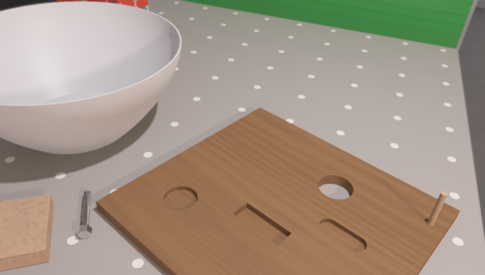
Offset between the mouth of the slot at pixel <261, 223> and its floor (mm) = 6
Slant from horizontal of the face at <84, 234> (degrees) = 89
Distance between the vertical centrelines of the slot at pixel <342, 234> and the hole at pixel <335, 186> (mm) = 53
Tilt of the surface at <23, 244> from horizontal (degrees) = 0
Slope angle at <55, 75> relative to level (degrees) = 49
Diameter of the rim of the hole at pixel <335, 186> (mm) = 30
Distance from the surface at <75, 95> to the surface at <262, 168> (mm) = 241
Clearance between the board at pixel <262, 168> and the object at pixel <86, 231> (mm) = 4
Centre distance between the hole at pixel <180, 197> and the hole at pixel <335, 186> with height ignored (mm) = 133
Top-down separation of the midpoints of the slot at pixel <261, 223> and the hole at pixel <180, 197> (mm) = 70
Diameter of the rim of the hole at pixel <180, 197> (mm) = 28
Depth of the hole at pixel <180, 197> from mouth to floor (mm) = 4
